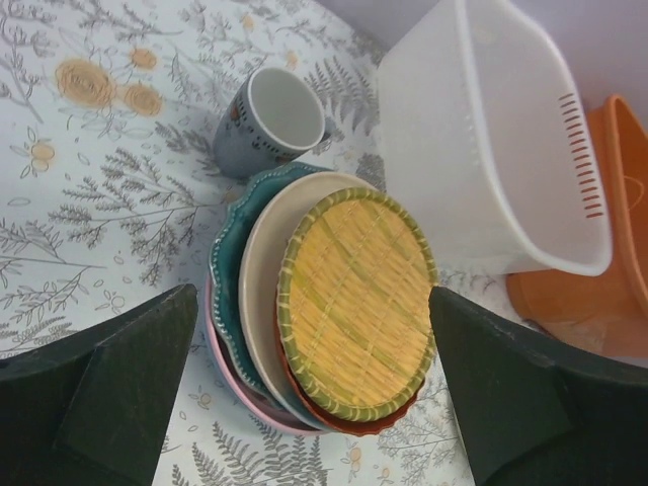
Query: am I lined up on the grey cup at pixel column 285, row 124 to within 3 centimetres
Write 1 for yes and 0 for no.
Result: 0
Query: The yellow woven plate at pixel column 358, row 273 closer than 30 centimetres to the fingertips? Write 1 for yes and 0 for no.
Result: 1
Query: Project the fingertip-to-scalloped teal plate at pixel column 266, row 184 vector onto the approach axis: how long is it (cm)? Leave out the unit.
Result: 15.1
Query: At what distance from the camera does the grey cup at pixel column 285, row 124 appear (cm)? Leave out the unit.
Result: 33.4
Query: Looking at the gripper, is the scalloped teal plate at pixel column 266, row 184 off to its left or its right?
Result: left
